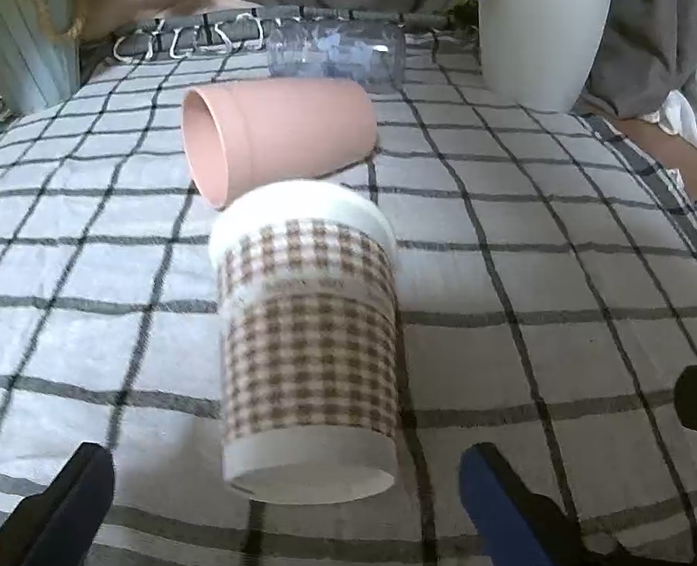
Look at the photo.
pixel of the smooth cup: x=277, y=135
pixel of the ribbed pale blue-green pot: x=32, y=54
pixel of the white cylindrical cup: x=308, y=356
